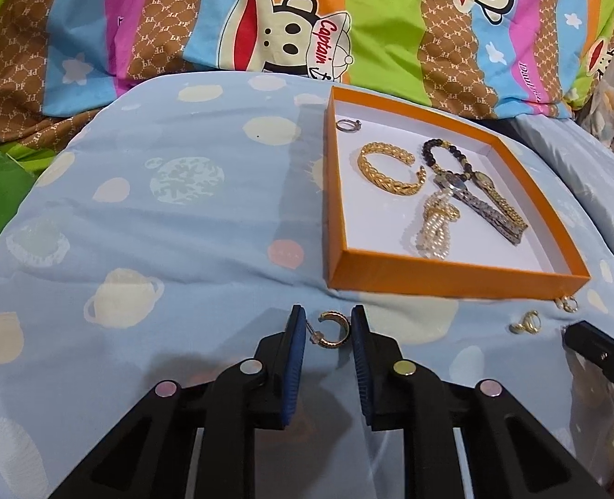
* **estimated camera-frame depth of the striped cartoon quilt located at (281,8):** 12.2 inches.
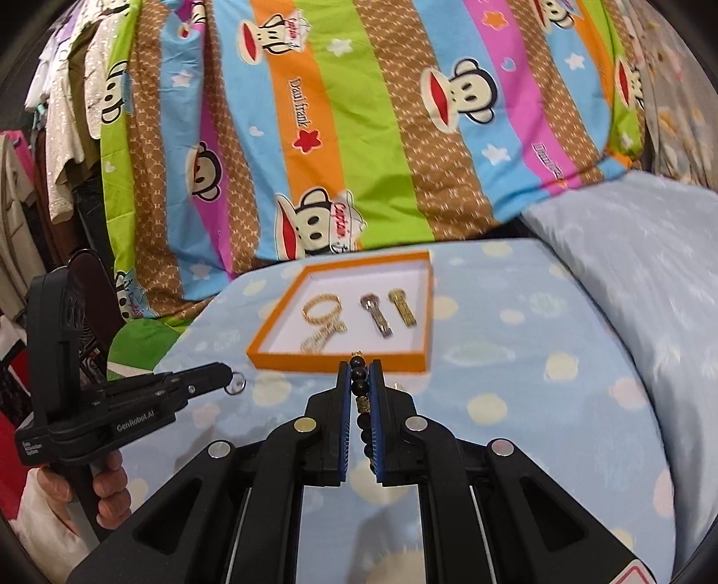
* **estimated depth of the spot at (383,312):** 14.0 inches.
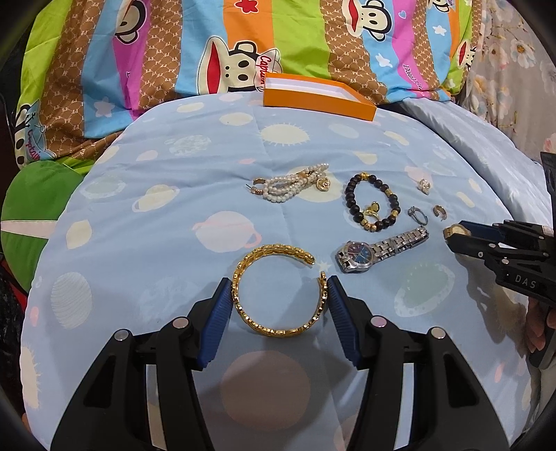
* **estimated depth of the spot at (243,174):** 7.6 inches.
